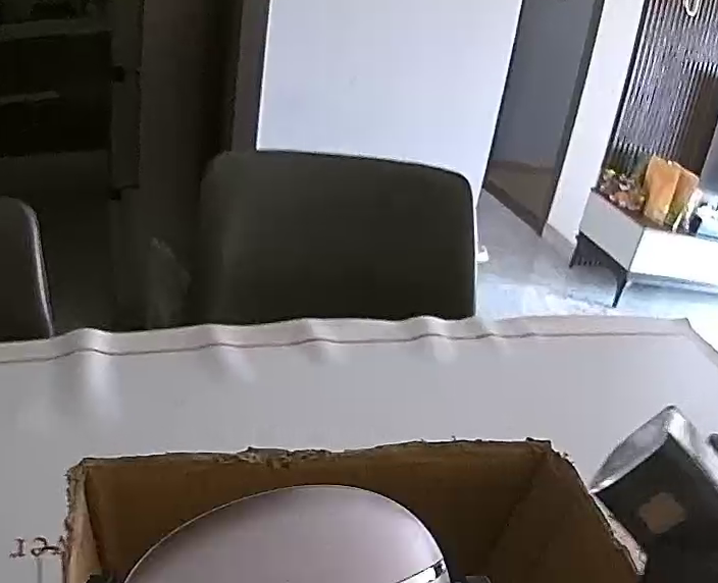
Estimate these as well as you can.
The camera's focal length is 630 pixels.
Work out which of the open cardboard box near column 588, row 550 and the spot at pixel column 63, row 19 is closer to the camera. open cardboard box near column 588, row 550
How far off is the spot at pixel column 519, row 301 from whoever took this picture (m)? 2.53
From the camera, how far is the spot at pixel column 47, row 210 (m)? 2.52
